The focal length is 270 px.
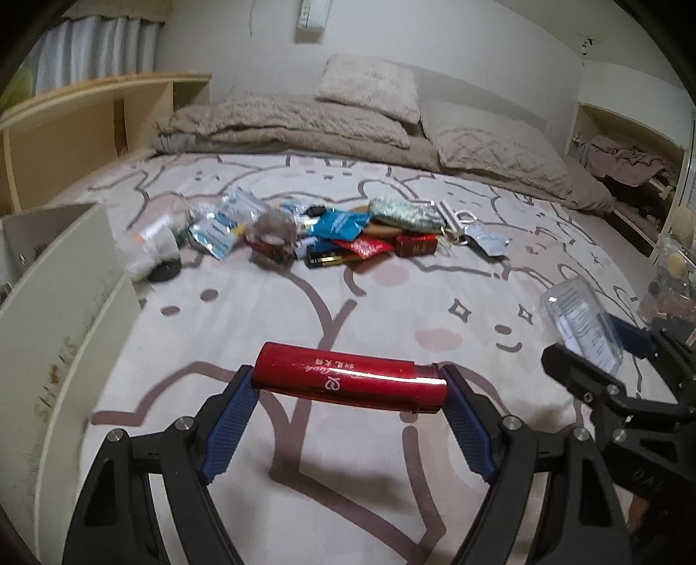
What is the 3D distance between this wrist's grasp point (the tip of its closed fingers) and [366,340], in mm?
98

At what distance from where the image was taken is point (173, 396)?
0.155m

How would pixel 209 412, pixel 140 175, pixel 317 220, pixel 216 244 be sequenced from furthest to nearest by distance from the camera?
1. pixel 140 175
2. pixel 317 220
3. pixel 216 244
4. pixel 209 412

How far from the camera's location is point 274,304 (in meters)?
0.249

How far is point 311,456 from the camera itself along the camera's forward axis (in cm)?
14.6

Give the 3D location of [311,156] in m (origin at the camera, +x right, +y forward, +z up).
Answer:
(-0.097, 0.689, 0.405)

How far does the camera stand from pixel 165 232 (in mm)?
245

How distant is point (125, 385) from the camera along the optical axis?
0.484 ft

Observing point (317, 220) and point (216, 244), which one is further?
point (317, 220)

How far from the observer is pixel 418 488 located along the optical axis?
0.432 ft

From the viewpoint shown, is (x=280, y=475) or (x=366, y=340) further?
(x=366, y=340)

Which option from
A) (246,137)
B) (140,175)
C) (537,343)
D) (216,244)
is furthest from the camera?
(246,137)

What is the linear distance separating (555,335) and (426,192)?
51.6cm

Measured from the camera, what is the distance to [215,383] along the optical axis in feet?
0.567

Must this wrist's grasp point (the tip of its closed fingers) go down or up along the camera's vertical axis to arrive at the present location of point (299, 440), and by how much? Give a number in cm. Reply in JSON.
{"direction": "down", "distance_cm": 5.8}

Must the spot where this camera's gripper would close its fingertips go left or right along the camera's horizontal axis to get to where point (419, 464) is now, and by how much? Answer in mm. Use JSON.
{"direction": "right", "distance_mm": 49}

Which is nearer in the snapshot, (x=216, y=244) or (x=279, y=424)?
(x=279, y=424)

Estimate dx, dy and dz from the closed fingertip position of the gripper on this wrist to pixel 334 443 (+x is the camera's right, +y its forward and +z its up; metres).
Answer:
(-0.007, 0.024, -0.060)

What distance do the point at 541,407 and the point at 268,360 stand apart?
231 millimetres

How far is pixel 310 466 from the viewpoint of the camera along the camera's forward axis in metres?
0.140

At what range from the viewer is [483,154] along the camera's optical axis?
0.726 m

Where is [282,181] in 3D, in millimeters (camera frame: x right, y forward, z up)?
(-132, 518, 247)

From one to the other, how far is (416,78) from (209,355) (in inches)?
50.67

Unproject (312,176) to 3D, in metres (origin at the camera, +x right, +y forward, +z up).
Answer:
(-0.075, 0.555, 0.273)

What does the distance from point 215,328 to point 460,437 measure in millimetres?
207

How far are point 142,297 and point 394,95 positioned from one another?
38.15 inches

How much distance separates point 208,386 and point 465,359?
8.37 inches
